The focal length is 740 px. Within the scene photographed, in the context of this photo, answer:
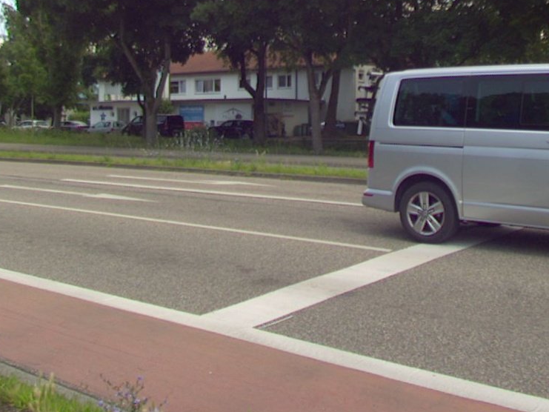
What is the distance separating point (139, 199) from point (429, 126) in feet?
19.8

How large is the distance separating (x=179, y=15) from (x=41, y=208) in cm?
2279

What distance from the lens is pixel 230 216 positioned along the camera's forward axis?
10509 mm

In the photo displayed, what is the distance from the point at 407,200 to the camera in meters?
8.41

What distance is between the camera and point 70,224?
391 inches

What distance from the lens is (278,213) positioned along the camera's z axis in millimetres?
10704

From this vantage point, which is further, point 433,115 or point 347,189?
point 347,189

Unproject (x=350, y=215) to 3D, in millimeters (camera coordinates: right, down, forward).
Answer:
(909, 92, 8964)

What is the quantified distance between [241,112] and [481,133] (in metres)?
53.0

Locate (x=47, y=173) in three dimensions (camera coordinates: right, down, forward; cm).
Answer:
(-566, -80, 1843)

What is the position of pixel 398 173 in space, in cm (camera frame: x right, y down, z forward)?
(140, -37, 841)

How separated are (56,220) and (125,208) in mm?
1316

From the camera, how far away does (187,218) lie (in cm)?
1012

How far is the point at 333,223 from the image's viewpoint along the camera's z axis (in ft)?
29.8

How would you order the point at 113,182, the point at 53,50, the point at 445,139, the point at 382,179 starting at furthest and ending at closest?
the point at 53,50, the point at 113,182, the point at 382,179, the point at 445,139

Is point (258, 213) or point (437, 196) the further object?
point (258, 213)

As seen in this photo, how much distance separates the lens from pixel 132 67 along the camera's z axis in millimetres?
37128

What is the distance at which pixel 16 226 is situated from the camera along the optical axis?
384 inches

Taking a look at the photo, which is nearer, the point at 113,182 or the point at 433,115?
the point at 433,115

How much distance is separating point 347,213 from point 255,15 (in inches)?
803

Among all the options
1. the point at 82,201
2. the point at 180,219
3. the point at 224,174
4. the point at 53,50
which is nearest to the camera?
the point at 180,219

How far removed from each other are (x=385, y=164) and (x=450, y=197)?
0.86 m

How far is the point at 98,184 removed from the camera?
1537 cm
